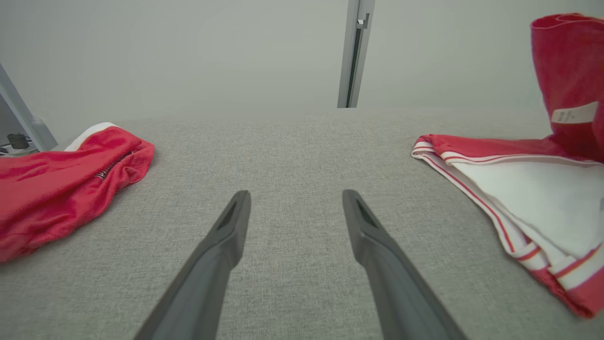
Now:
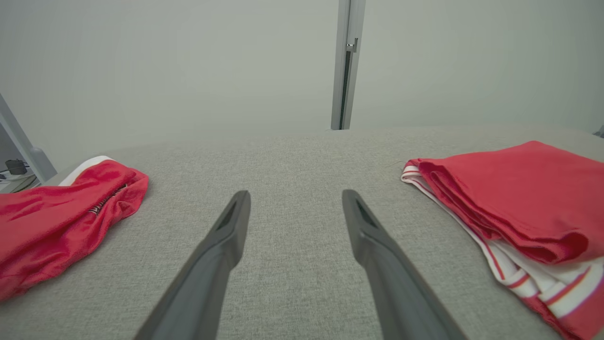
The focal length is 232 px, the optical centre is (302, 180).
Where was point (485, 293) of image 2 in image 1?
[494, 265]
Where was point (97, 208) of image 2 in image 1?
[103, 172]
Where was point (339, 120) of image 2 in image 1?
[347, 96]
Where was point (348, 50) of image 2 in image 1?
[358, 27]
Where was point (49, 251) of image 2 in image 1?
[56, 212]
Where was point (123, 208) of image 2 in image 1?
[130, 173]
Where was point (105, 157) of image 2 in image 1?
[111, 124]
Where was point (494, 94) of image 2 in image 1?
[506, 79]
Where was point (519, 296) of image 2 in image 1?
[528, 269]
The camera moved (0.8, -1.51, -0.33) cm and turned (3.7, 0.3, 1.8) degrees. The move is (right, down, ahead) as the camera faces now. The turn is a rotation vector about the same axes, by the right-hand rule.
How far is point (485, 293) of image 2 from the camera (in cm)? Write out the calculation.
Same point in image 1: (494, 265)
Lens distortion: too large to triangulate
Estimated depth ≈ 16.8 cm
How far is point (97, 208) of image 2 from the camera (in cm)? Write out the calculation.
Same point in image 1: (103, 172)
Lens distortion: too large to triangulate
Estimated depth ≈ 22.4 cm
